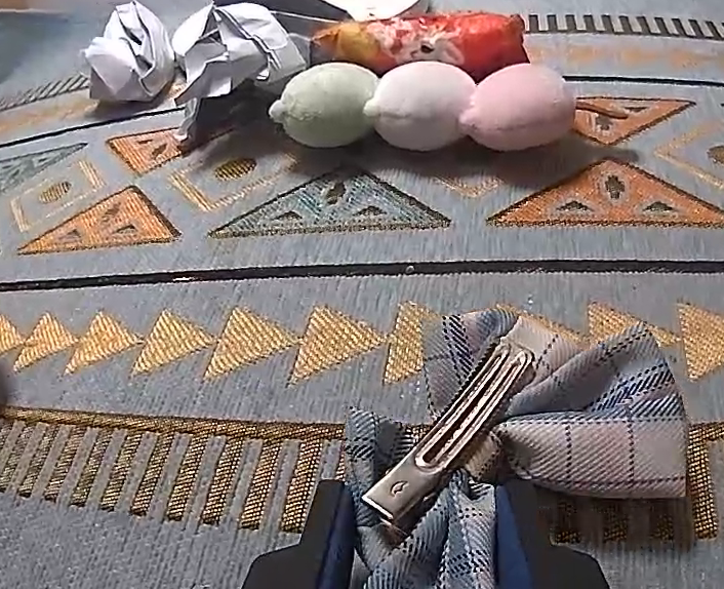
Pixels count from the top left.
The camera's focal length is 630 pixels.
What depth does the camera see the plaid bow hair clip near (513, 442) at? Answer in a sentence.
From the lens, the plaid bow hair clip near (513, 442) is about 4.8 in away.
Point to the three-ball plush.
(426, 104)
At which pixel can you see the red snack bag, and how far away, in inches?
(420, 42), 9.3 in
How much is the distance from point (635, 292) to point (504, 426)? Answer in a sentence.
The estimated distance from point (504, 426) to point (635, 292) is 2.8 in.
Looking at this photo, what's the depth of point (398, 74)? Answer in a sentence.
Looking through the camera, point (398, 74) is about 8.9 in away.
